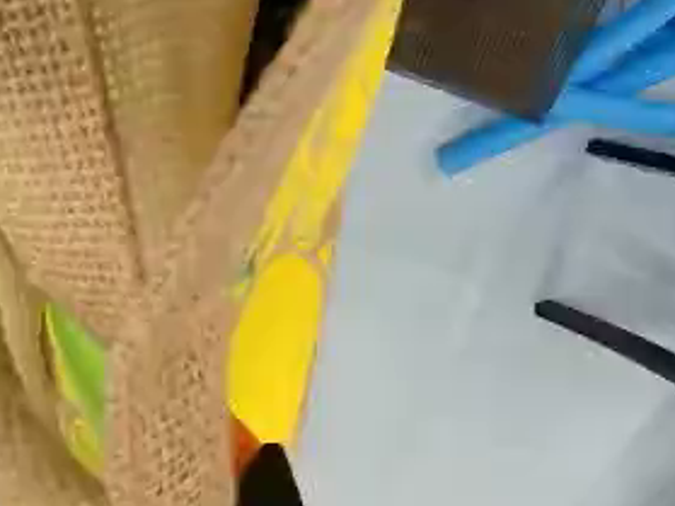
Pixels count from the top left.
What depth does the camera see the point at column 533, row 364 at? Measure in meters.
It's roughly 1.495 meters from the lens.
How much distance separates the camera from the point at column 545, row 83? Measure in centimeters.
About 54.9 centimeters.
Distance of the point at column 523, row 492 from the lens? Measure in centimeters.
I'd say 162.0 centimeters.
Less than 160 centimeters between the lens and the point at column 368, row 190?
Yep.
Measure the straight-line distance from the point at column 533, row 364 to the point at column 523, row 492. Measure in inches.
Best guess: 15.5 inches.
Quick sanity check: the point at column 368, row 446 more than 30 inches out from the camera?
Yep.
